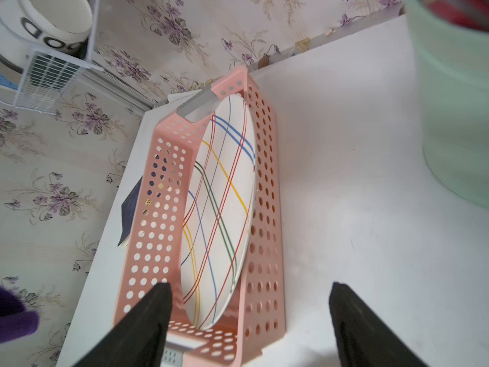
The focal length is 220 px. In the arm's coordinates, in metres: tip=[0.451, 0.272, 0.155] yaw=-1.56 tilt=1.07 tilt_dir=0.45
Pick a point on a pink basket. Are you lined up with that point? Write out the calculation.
Pink basket: at (250, 325)
Where the gripper would land if lowered straight down: (348, 290)
Error right in the picture ≈ -0.059 m
Error up in the picture ≈ -0.023 m
Picture right, in the arm's axes = (cos(yaw), sin(yaw)) = (cos(-1.56), sin(-1.56)) = (0.011, -1.000)
Picture up, in the arm's axes = (-sin(yaw), cos(yaw)) = (1.000, 0.011)
Move = error right · picture right + error up · picture up = -0.059 · (0.011, -1.000) + (-0.023) · (1.000, 0.011) = (-0.024, 0.059) m
Goal = tip + move = (0.451, 0.272) + (-0.024, 0.059) = (0.427, 0.331) m
Length of the move = √((-0.024)² + 0.059²) = 0.064 m
Lined up (within 0.02 m)? 0.064 ≥ 0.02, so no
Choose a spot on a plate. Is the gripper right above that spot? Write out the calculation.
Plate: at (219, 198)
Where the gripper would land if lowered straight down: (348, 290)
Error right in the picture ≈ -0.104 m
Error up in the picture ≈ 0.085 m
Picture right, in the arm's axes = (cos(yaw), sin(yaw)) = (cos(-1.56), sin(-1.56)) = (0.011, -1.000)
Picture up, in the arm's axes = (-sin(yaw), cos(yaw)) = (1.000, 0.011)
Move = error right · picture right + error up · picture up = -0.104 · (0.011, -1.000) + 0.085 · (1.000, 0.011) = (0.084, 0.105) m
Goal = tip + move = (0.451, 0.272) + (0.084, 0.105) = (0.535, 0.377) m
Length of the move = √(0.084² + 0.105²) = 0.134 m
Lined up (within 0.02 m)? 0.134 ≥ 0.02, so no
